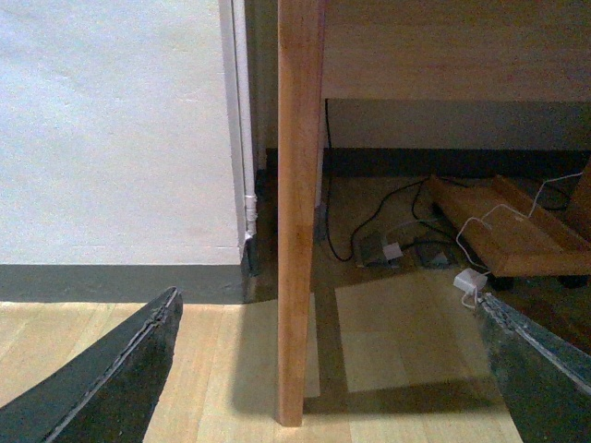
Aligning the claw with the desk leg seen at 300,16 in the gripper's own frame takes 0.4 centimeters left and 6.9 centimeters up.
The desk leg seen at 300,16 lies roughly 24.7 centimeters from the fingertips.
